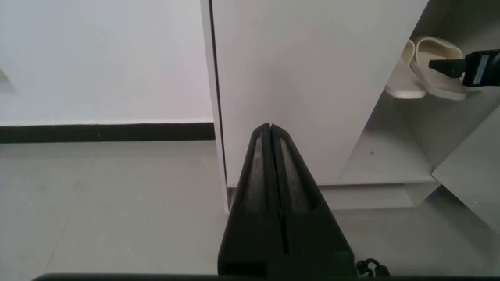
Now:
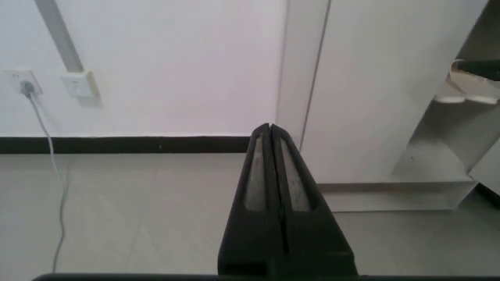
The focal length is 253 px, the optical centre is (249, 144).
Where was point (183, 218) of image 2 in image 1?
[112, 218]
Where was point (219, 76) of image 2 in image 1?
[144, 56]
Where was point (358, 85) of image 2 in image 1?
[269, 79]
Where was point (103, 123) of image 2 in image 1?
[26, 110]
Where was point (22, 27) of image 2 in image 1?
out of view
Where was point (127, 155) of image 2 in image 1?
[62, 144]
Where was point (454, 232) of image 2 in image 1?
[412, 236]
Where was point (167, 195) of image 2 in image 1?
[99, 190]
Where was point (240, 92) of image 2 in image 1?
[172, 74]
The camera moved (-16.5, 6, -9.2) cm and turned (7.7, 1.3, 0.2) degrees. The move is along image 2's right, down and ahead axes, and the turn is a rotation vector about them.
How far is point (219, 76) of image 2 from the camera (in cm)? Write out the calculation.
Match in image 1: (144, 56)
Lens distortion: small
Corrected for the turn = (144, 56) rotated by (-7.7, -1.3, -0.2) degrees = (141, 92)
Disparity in x = 141 − 219 = -78 px
Pixels from centre = 141 − 249 = -108 px
Depth = (focal length × move right − pixels from centre × move ahead) / disparity = (253 × (-16.5) − (-108) × (-9.2)) / (-78) = (-4174.5 − 993.6) / (-78) = -5168.1 / (-78) = 66.3 cm
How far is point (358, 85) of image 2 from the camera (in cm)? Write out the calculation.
Match in image 1: (269, 79)
Lens distortion: small
Corrected for the turn = (269, 79) rotated by (-7.7, -1.3, -0.2) degrees = (263, 114)
Disparity in x = 263 − 358 = -95 px
Pixels from centre = 263 − 249 = 14 px
Depth = (focal length × move right − pixels from centre × move ahead) / disparity = (253 × (-16.5) − 14 × (-9.2)) / (-95) = (-4174.5 − (-128.8)) / (-95) = -4045.7 / (-95) = 42.6 cm
